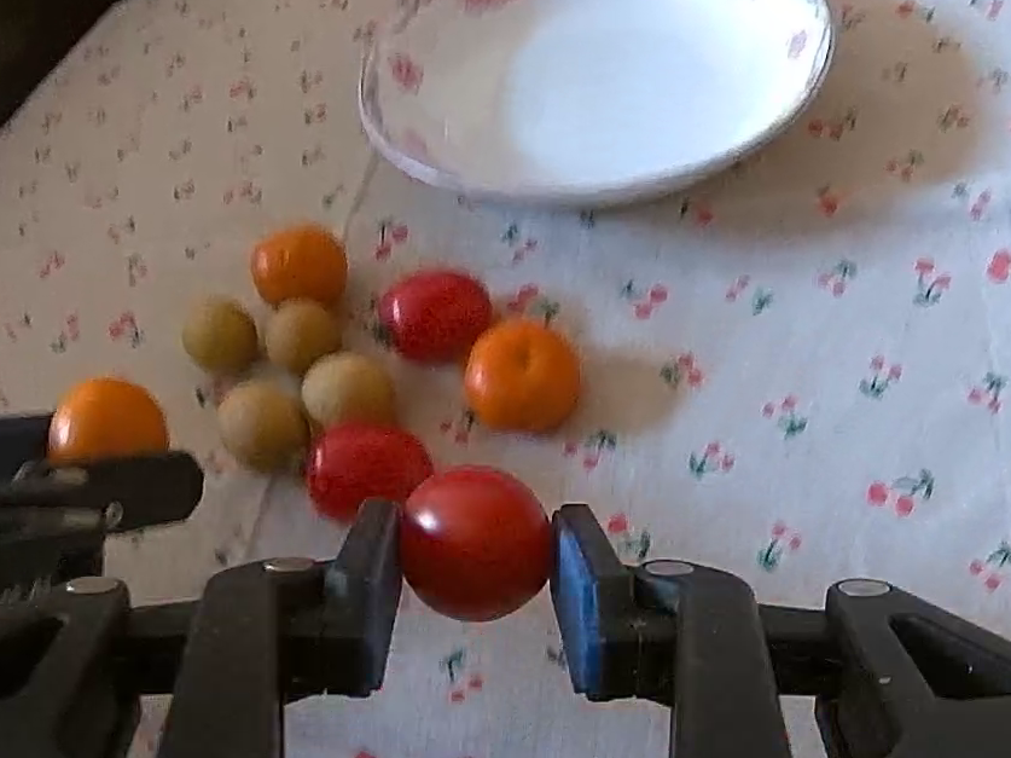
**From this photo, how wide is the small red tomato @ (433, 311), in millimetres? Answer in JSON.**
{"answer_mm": 36}

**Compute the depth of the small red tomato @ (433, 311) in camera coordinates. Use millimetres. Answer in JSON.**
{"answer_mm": 282}

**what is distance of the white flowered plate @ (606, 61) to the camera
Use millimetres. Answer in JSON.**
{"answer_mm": 370}

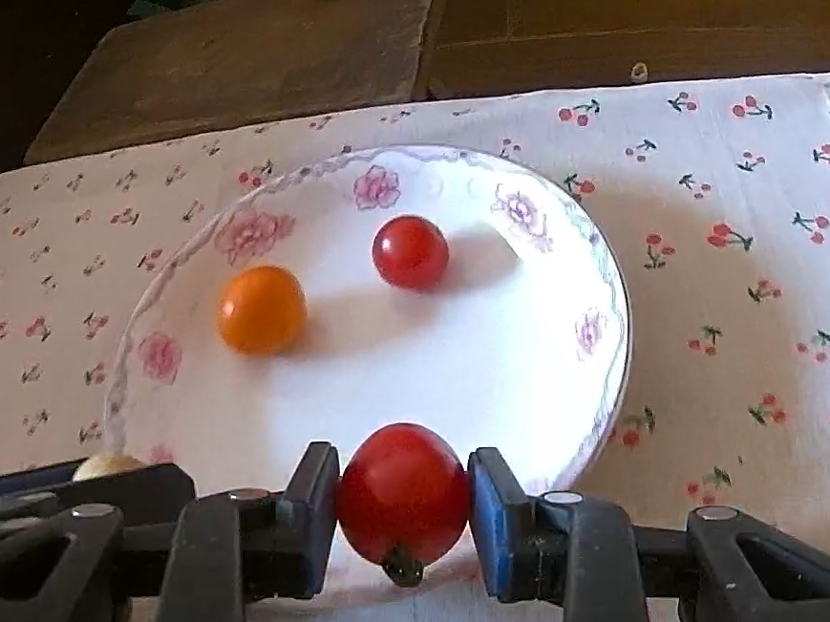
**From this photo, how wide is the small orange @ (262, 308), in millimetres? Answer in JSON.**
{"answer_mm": 34}

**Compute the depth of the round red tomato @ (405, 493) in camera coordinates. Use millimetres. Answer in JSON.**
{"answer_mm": 128}

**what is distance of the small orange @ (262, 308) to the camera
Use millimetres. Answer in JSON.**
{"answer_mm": 261}

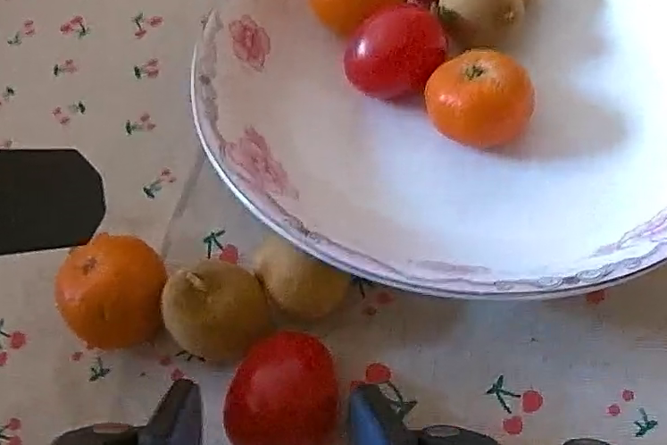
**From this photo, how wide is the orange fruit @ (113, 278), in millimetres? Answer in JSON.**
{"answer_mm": 32}

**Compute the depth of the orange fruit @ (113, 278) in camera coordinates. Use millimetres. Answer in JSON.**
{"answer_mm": 184}

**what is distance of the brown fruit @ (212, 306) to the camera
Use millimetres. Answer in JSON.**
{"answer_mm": 179}

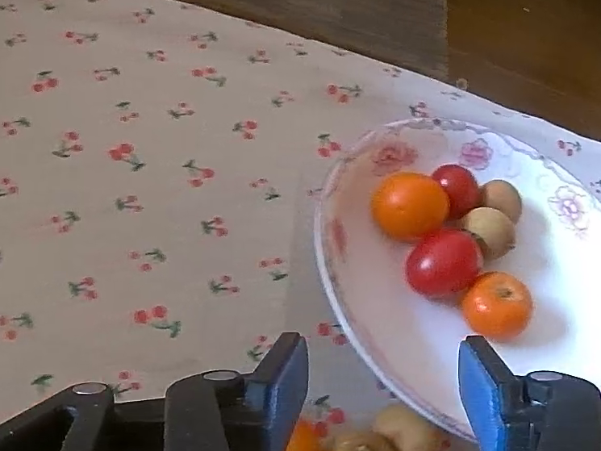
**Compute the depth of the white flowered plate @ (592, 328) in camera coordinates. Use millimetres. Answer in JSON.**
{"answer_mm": 308}

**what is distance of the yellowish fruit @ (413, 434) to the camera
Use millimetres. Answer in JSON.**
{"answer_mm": 224}

